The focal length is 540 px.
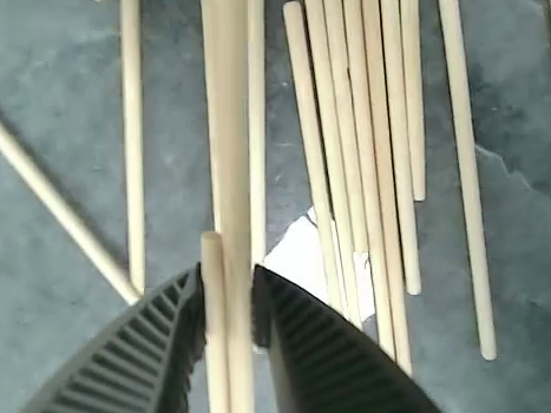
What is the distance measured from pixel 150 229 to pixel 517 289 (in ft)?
0.48

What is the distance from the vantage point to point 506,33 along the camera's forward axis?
6.62 inches

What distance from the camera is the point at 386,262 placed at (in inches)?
8.20

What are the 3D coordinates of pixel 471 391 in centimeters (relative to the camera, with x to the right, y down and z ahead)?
(8.7, 8.2, 24.7)

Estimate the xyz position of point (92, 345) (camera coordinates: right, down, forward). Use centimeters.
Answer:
(-3.4, 2.6, 9.9)

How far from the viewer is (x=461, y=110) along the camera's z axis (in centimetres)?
17.8

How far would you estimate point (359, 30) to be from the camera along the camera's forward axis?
0.16 meters

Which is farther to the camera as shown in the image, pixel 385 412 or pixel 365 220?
pixel 365 220

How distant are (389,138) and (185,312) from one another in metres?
0.10

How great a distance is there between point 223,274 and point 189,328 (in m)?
0.02

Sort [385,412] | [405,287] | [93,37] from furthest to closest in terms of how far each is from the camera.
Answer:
[405,287]
[93,37]
[385,412]

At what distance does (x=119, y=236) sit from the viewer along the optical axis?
0.19 m

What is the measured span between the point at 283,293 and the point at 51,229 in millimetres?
109

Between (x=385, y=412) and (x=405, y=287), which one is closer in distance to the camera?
(x=385, y=412)

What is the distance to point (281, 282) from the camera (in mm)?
124

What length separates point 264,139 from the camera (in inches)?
7.01

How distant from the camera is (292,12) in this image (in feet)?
0.51

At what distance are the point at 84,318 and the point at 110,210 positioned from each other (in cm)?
5.2

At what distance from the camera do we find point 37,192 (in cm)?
18.2

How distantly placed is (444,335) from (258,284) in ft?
0.44

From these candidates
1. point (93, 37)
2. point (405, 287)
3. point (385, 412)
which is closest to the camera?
point (385, 412)

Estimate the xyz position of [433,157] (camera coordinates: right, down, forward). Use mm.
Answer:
(54, -17, 187)
